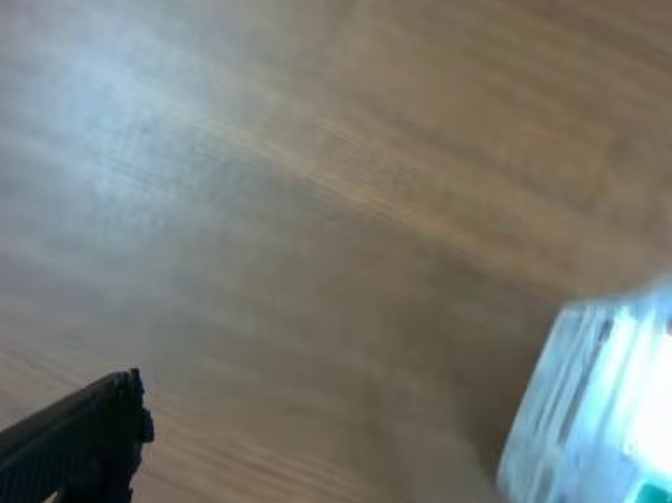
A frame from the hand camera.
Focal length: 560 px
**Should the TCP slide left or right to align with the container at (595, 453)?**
right

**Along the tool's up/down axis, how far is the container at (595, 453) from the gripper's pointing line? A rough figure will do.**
down 113mm

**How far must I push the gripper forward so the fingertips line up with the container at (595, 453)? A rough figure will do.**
84mm

